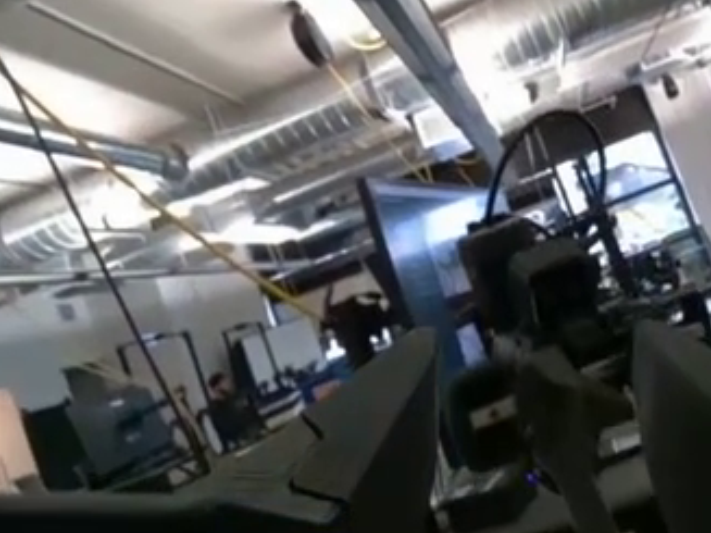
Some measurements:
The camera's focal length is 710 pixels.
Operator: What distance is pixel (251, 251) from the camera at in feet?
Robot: 16.9 ft
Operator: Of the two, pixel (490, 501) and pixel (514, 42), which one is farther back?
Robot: pixel (514, 42)
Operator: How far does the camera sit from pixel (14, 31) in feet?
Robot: 11.2 ft
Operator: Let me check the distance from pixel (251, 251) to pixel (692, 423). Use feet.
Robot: 16.8 ft
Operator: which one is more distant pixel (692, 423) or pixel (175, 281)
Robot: pixel (175, 281)
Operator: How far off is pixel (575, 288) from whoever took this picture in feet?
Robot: 1.5 ft
